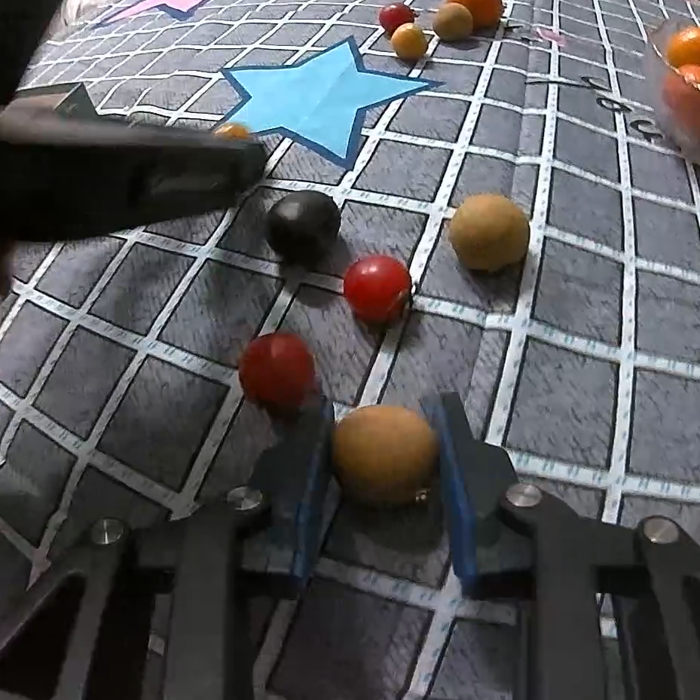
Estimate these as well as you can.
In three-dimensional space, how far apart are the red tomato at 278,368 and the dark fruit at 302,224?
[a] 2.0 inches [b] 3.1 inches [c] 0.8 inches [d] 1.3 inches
[a]
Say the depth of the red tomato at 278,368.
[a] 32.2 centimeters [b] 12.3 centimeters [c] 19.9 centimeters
[b]
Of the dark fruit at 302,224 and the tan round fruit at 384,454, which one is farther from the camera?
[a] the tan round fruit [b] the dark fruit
[b]
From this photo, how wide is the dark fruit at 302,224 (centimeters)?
2.6 centimeters.
